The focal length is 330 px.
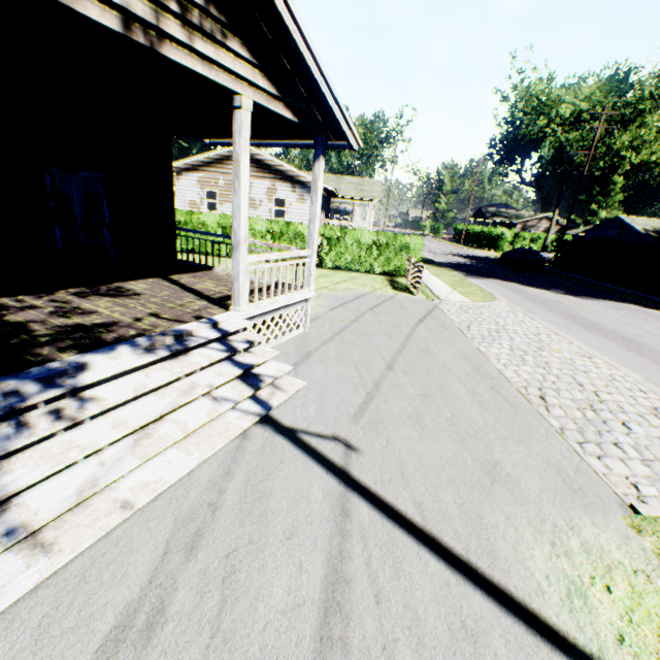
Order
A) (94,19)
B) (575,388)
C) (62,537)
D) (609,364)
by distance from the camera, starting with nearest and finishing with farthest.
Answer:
(62,537) → (94,19) → (575,388) → (609,364)

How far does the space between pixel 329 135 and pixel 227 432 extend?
6.52 metres

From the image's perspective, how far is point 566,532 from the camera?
360cm

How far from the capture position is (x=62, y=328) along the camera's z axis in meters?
4.84

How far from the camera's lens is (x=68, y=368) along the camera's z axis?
367 centimetres

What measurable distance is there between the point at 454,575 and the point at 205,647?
2139 millimetres

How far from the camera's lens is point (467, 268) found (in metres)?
24.8

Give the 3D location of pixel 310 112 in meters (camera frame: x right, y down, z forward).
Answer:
(-0.38, -4.29, 6.52)

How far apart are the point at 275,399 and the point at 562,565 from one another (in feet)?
12.6

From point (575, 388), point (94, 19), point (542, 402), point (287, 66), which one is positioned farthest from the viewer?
point (575, 388)

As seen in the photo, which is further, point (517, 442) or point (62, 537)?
point (517, 442)

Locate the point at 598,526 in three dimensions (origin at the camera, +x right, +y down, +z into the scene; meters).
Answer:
(3.03, 2.22, 3.72)

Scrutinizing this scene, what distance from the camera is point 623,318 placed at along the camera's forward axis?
14047mm

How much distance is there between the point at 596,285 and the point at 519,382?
71.0ft

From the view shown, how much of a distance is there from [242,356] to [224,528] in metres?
2.77

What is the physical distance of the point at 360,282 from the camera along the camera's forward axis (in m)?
15.6

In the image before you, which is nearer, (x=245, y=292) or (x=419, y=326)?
(x=245, y=292)

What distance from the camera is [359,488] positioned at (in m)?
3.88

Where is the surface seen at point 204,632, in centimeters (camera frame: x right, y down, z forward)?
(-93, 224, 245)

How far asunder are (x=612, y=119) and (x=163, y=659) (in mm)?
69524

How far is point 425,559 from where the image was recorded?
315 cm

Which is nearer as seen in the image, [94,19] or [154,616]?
[154,616]

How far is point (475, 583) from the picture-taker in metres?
2.99
